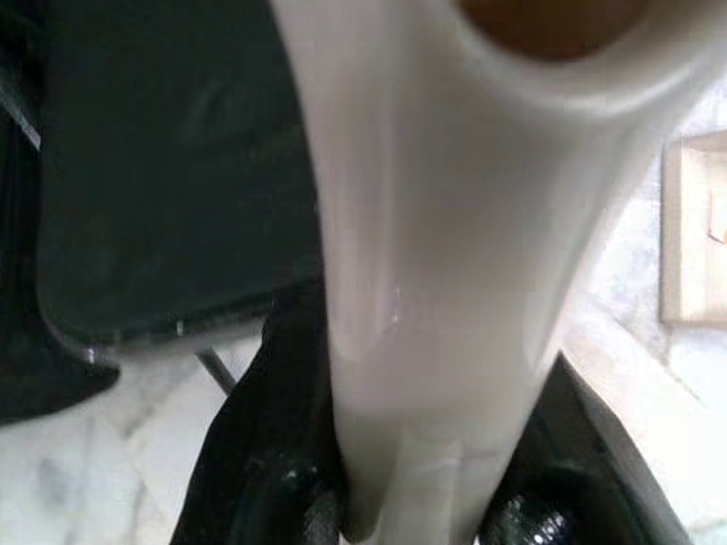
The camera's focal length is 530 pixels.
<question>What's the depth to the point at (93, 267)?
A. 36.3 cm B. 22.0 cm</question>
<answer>A</answer>
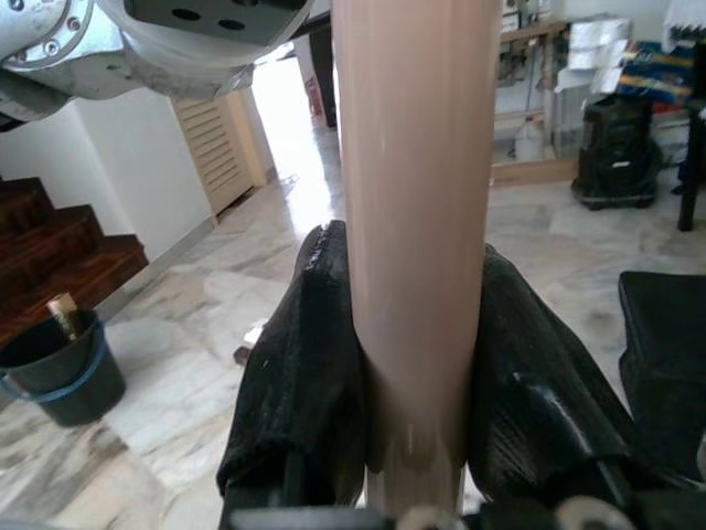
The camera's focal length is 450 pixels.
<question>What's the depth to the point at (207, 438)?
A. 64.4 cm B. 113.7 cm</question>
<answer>B</answer>
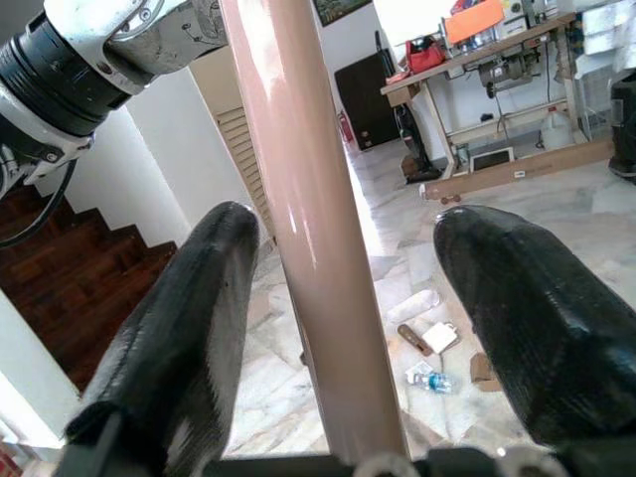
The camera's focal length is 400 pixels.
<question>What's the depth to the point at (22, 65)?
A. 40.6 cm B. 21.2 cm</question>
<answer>B</answer>
